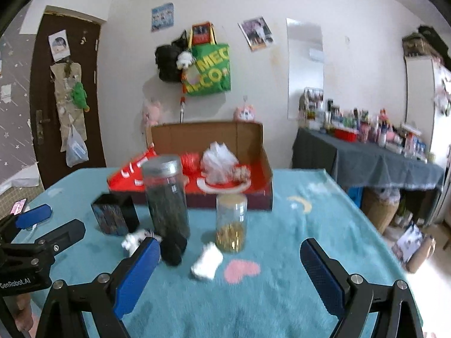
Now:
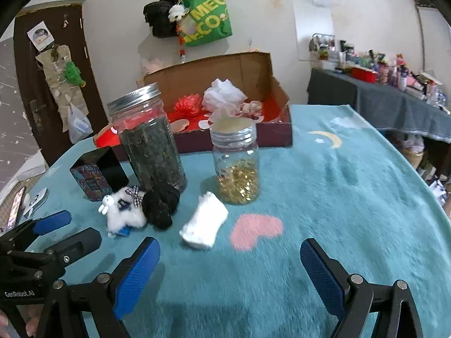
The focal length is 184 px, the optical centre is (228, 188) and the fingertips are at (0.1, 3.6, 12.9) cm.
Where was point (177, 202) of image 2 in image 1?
[185, 247]
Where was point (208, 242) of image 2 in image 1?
[210, 276]
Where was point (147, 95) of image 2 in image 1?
[171, 162]
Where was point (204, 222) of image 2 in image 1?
[207, 262]
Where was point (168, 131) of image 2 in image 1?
[183, 194]
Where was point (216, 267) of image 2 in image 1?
[215, 293]
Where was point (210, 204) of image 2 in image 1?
[212, 251]
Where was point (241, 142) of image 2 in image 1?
[236, 210]
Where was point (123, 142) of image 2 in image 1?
[149, 197]
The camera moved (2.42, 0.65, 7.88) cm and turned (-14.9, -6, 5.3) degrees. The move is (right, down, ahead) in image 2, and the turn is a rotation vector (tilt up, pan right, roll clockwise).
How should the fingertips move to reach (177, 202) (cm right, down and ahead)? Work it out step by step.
In image 1: (185, 247)
Lens distortion: small
Corrected for the turn = (185, 247) rotated by (14.9, 6, -5.3) degrees = (210, 199)
Parallax in x = 210 - 177 = 33 px
Pixels from centre = 210 - 228 = -18 px
Depth = (focal length * move right - pixels from centre * move ahead) / parallax = (184 * 2.42 - (-18) * 7.88) / 33 = (445.28 - (-141.84)) / 33 = 587.12 / 33 = 17.8 cm
Right of the camera ~ -5.1 cm
Down from the camera ~ 1.4 cm
Offset = (right, down, depth) - fingertips = (-5.1, 1.4, 17.8) - (0.1, 3.6, 12.9) = (-5.2, -2.2, 4.9) cm
Between the fingers? no
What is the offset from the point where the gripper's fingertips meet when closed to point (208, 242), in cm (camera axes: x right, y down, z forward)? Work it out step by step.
In image 1: (210, 276)
Lens distortion: small
Corrected for the turn = (210, 276) rotated by (14.9, 6, -5.3) degrees = (235, 223)
Parallax in x = 235 - 208 = 27 px
Pixels from centre = 235 - 228 = 7 px
Depth = (focal length * move right - pixels from centre * move ahead) / parallax = (184 * 2.42 - 7 * 7.88) / 27 = (445.28 - 55.16) / 27 = 390.12 / 27 = 14.4 cm
Right of the camera ~ -1.7 cm
Down from the camera ~ 4.4 cm
Offset = (right, down, depth) - fingertips = (-1.7, 4.4, 14.4) - (0.1, 3.6, 12.9) = (-1.8, 0.8, 1.5) cm
Between the fingers? maybe
